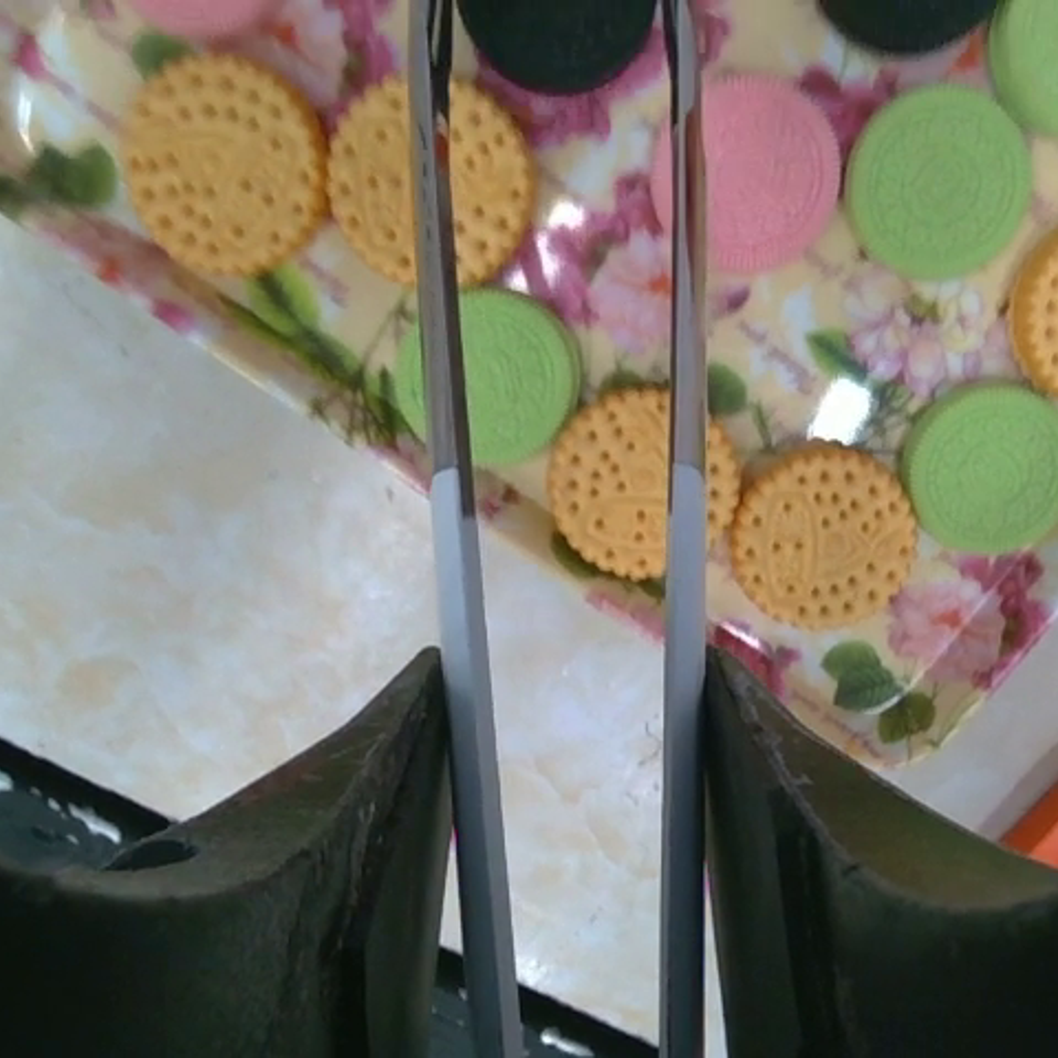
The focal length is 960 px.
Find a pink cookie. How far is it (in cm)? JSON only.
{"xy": [774, 153], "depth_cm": 22.2}
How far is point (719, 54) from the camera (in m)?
0.222
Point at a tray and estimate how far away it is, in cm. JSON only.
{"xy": [845, 340], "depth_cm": 24.0}
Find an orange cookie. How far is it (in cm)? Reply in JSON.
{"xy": [221, 131], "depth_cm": 21.7}
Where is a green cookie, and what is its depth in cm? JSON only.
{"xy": [514, 336], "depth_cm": 23.2}
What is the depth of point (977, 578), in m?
0.258
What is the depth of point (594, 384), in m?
0.242
